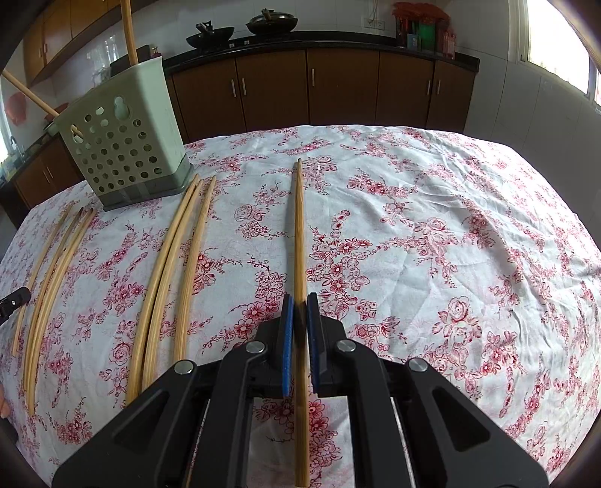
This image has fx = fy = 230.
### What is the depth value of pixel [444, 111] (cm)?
114.3

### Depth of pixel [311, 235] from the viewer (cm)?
16.6

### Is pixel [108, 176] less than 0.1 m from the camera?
No

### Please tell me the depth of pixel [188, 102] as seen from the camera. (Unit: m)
1.030

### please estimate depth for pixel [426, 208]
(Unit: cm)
18.1

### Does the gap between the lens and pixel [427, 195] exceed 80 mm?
Yes

